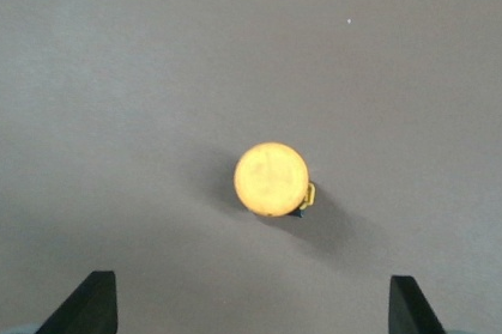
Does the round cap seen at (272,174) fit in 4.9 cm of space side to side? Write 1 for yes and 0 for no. 1
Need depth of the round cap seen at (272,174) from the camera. 21.8 cm
